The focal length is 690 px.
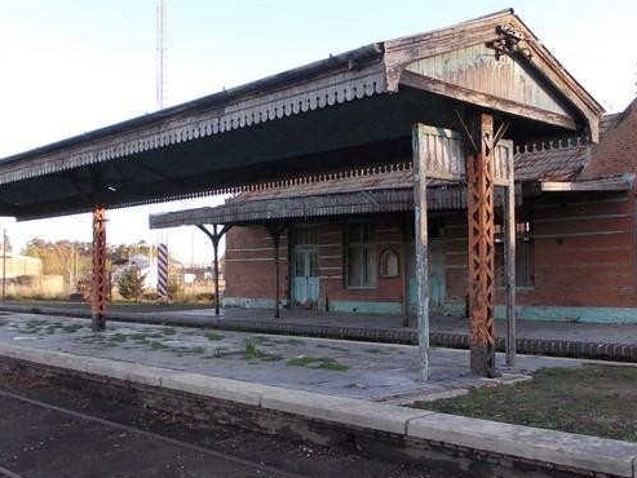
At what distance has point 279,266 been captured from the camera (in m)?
26.7

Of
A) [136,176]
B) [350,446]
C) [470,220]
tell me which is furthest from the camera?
[136,176]

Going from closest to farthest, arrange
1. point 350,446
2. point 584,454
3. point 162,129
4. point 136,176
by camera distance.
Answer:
1. point 584,454
2. point 350,446
3. point 162,129
4. point 136,176

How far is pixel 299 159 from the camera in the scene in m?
13.0

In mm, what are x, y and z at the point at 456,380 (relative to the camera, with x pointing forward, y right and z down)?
(8332, 1682, 1719)

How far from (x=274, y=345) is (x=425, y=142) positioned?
236 inches

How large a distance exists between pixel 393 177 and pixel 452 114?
47.1ft

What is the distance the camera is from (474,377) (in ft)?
27.9

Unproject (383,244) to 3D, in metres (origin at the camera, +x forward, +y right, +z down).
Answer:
(23.31, 2.19, 0.20)

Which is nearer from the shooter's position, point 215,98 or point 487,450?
point 487,450

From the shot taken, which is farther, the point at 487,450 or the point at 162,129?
the point at 162,129

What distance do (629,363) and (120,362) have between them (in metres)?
7.67

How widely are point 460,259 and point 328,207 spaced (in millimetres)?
4526

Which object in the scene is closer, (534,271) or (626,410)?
(626,410)

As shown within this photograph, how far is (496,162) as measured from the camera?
355 inches

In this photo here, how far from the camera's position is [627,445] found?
504 centimetres

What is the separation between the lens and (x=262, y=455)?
6.45 m

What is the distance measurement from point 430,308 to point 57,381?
1307 cm

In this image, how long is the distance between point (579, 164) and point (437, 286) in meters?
5.59

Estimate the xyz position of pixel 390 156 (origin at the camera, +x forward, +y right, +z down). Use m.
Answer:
(12.25, 1.28, -1.45)

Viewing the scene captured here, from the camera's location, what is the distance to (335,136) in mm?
11334

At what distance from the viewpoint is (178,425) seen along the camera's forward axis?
7.85 metres

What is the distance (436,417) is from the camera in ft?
19.8
